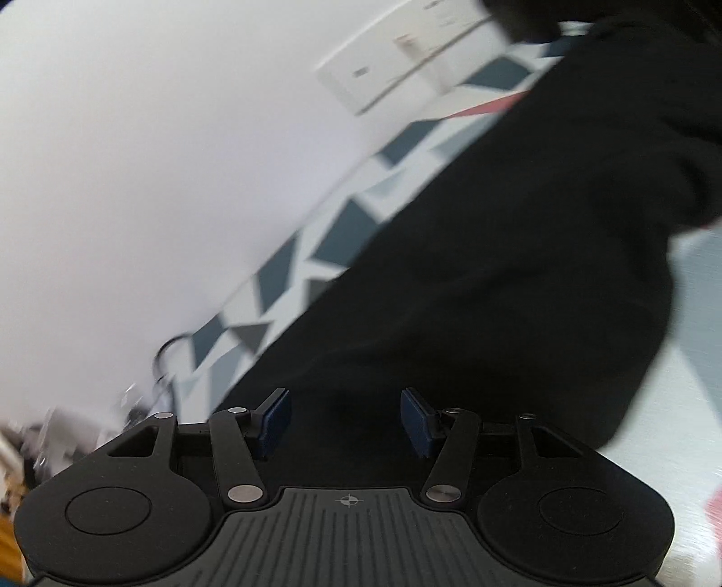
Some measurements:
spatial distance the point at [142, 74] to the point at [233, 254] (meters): 0.325
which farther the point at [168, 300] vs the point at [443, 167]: point at [168, 300]
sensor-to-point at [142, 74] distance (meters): 0.306
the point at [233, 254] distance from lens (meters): 0.526
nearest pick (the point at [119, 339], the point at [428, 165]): point at [428, 165]
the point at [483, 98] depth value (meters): 0.379
